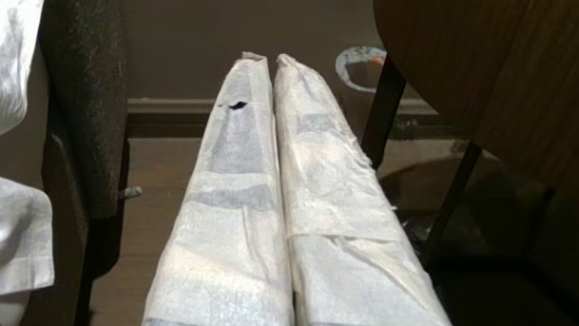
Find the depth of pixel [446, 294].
Around 87.9 cm
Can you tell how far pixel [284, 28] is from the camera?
Around 90.2 cm
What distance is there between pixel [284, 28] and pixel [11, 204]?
Around 67.2 cm
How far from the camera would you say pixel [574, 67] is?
Around 37.7 cm
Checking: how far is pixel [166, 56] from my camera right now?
Around 92.2 cm
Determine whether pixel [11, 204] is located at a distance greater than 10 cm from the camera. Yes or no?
Yes
